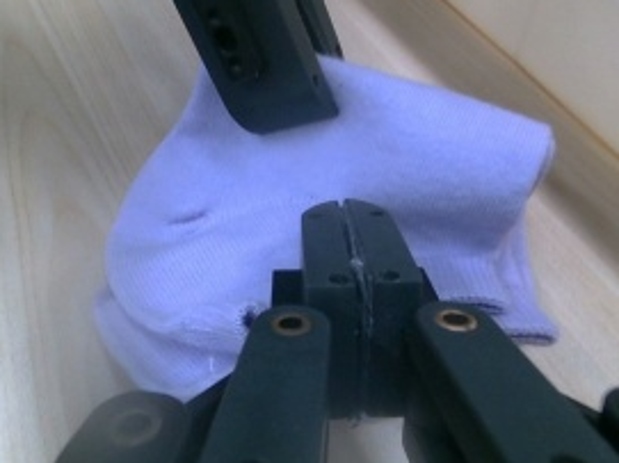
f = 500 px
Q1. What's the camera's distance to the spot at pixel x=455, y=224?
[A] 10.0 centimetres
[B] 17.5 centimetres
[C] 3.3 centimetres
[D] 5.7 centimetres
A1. [A] 10.0 centimetres

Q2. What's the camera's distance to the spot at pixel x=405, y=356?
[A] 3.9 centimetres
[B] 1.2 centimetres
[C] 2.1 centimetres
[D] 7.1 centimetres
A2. [D] 7.1 centimetres

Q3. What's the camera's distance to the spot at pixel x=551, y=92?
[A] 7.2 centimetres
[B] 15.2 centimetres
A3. [B] 15.2 centimetres

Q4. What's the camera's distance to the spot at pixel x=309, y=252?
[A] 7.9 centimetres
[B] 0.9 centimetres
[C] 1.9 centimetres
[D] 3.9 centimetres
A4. [A] 7.9 centimetres

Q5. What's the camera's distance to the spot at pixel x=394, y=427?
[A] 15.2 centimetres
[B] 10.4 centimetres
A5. [B] 10.4 centimetres

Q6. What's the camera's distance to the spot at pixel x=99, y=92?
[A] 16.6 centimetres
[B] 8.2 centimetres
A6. [A] 16.6 centimetres

